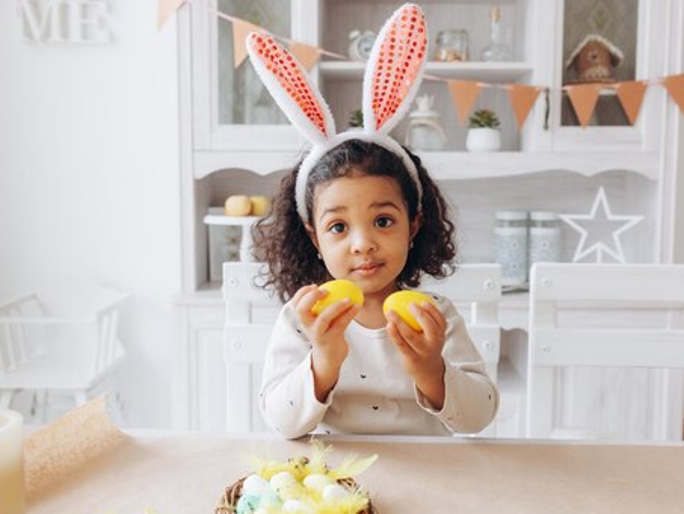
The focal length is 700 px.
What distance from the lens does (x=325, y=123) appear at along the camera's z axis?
89 centimetres

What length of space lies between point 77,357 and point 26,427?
5.00 feet

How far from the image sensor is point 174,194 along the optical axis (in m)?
2.25

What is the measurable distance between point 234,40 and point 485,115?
73 centimetres

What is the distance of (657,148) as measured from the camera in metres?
1.89

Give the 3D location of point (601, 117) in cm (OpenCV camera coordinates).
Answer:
(71, -38, 191)

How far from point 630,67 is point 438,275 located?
3.90 feet

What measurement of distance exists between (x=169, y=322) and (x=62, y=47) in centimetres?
93

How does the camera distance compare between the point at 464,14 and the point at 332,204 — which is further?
the point at 464,14

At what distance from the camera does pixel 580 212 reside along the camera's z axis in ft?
7.28

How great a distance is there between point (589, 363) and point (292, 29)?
50.5 inches

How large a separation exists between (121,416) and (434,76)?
4.60 feet

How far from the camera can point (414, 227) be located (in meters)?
0.96

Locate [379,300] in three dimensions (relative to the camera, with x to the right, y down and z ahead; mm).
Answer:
(50, 57, 933)

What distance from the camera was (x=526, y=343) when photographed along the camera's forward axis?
195 centimetres

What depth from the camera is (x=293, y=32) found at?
1900 millimetres

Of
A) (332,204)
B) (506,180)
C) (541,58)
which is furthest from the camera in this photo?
(506,180)

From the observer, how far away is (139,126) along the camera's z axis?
2.23 metres

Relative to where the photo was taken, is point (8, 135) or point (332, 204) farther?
point (8, 135)

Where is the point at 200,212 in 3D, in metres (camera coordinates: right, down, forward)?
(-0.41, -0.13, 2.02)

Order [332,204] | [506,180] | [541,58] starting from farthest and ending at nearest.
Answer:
[506,180] > [541,58] > [332,204]

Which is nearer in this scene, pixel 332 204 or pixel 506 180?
pixel 332 204

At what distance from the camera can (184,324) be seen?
190cm
